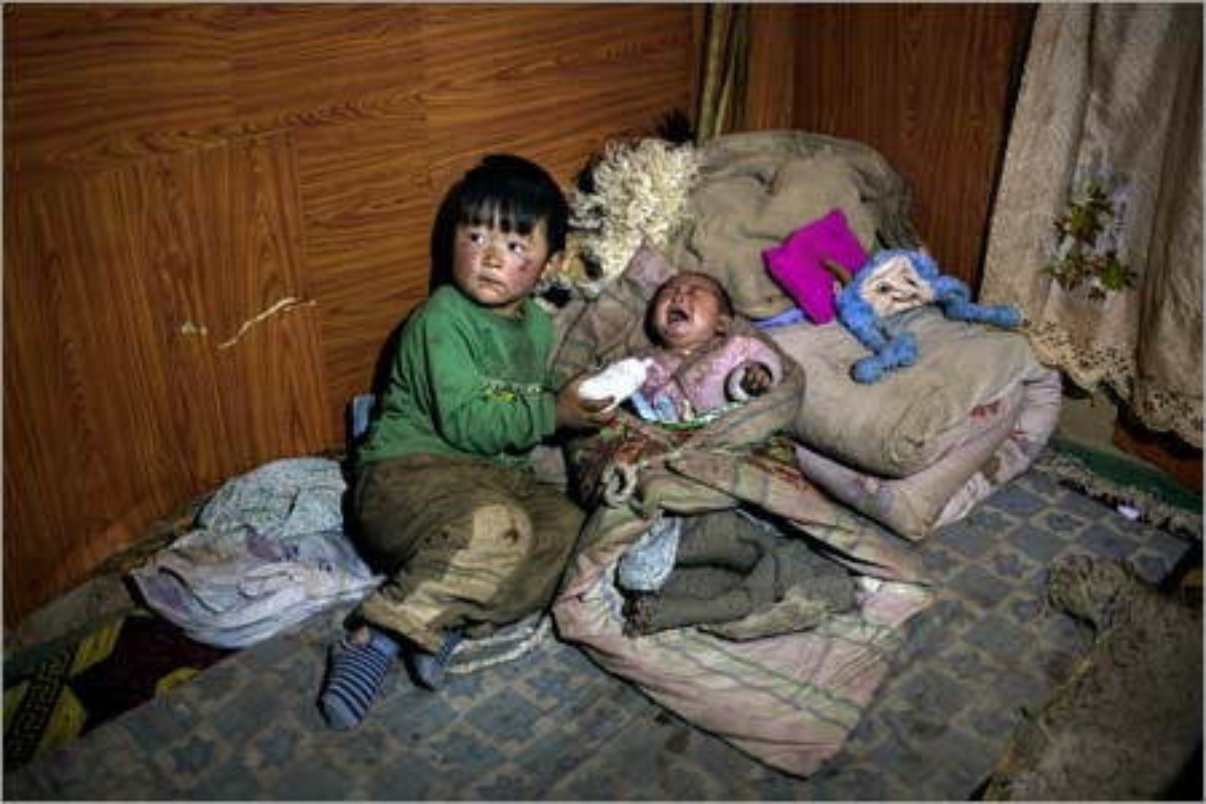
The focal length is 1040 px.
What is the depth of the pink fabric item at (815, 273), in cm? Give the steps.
Edges: (783, 291), (860, 240)
Real size: about 25.3 cm
Size in the image = sqrt((860 - 783)^2 + (291 - 240)^2) = 92 px
Distance from the camera = focal length * real size / size in the image = 1040 * 25.3 / 92 = 286.0 cm
